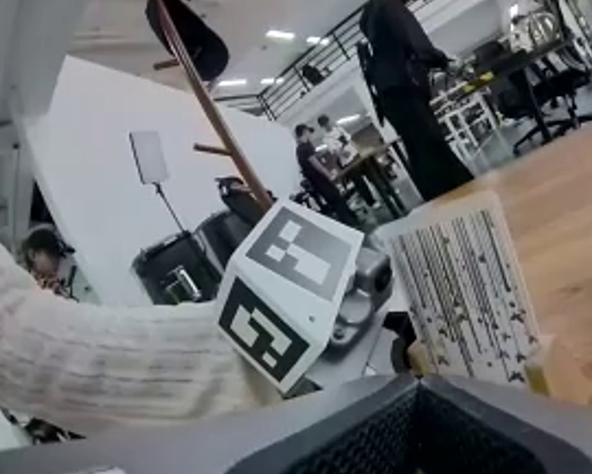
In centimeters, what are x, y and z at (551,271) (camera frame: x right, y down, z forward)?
(24.0, 3.9, 25.5)

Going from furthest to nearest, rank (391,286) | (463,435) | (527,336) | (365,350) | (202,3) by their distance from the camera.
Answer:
1. (202,3)
2. (391,286)
3. (365,350)
4. (527,336)
5. (463,435)

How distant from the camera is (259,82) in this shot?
23.355 ft

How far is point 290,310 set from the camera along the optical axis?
168 millimetres

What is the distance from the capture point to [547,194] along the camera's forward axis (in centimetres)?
40.4

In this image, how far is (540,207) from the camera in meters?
0.386

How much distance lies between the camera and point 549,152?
581 millimetres

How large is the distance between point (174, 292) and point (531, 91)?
7.499 feet

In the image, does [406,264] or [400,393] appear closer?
[400,393]

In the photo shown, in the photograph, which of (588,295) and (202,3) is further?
(202,3)

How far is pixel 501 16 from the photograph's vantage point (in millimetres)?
4643

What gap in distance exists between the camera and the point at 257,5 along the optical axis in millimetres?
5908

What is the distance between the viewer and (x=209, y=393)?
229 millimetres

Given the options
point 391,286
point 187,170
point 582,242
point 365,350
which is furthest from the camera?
point 187,170

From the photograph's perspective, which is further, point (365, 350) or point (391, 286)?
point (391, 286)

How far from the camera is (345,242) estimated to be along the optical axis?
21.6 centimetres

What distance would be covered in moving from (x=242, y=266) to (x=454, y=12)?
263.17 inches

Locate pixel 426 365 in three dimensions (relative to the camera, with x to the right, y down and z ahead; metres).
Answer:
(0.080, 0.086, 0.199)

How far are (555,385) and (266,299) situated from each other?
0.495 ft

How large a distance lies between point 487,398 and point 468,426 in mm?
10

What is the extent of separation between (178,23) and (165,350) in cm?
91.8

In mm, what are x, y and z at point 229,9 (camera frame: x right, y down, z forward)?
(-1563, -4261, 5870)
